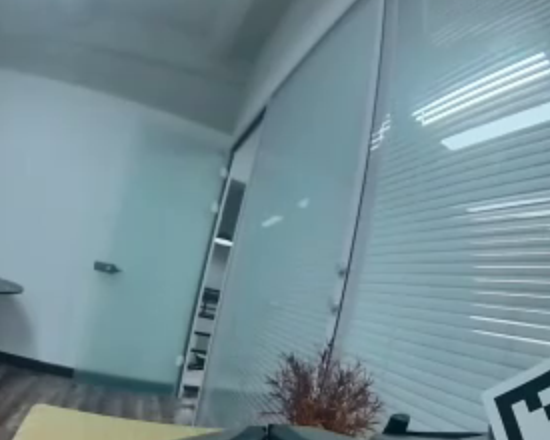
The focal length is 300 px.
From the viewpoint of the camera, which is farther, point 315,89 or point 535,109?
point 315,89

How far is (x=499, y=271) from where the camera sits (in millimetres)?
427

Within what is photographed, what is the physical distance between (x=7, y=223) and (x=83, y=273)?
2.611 feet

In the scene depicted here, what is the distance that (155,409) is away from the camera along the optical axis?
1995 millimetres

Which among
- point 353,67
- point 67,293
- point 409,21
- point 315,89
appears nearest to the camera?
point 409,21

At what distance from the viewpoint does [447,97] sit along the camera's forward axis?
638 mm

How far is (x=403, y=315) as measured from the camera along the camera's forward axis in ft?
1.888

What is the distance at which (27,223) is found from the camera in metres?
2.104

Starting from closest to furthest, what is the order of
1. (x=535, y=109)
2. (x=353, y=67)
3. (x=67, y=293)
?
(x=535, y=109)
(x=353, y=67)
(x=67, y=293)

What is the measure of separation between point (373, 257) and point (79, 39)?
339.6cm

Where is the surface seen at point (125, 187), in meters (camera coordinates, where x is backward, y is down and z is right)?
(-2.463, -0.312, -1.283)

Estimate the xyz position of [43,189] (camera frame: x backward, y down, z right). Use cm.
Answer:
(-219.6, -32.4, -193.9)

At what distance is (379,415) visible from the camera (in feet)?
1.734

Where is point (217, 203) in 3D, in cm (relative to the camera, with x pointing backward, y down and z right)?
(-274.1, -16.1, -52.7)

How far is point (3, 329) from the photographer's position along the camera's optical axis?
6.193ft

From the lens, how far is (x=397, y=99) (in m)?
0.801

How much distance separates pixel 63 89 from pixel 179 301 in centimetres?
222.4

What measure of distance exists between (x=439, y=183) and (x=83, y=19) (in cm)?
361.7

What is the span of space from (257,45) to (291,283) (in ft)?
9.070

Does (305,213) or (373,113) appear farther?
(305,213)

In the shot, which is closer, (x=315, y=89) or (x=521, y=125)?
(x=521, y=125)

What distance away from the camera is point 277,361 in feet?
2.990

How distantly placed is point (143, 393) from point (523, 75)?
2988 mm
